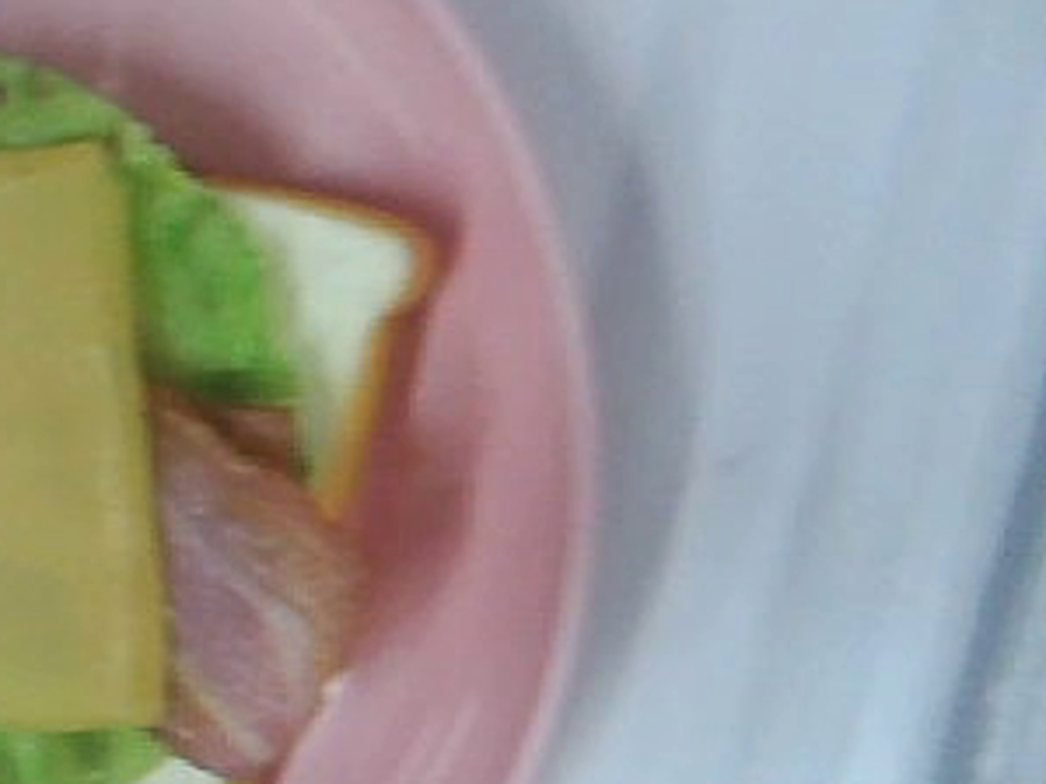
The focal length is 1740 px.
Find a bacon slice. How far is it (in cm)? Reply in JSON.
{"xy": [264, 575], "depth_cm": 23.5}
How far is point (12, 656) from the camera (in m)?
0.247
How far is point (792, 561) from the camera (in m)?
0.262
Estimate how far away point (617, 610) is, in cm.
26.8
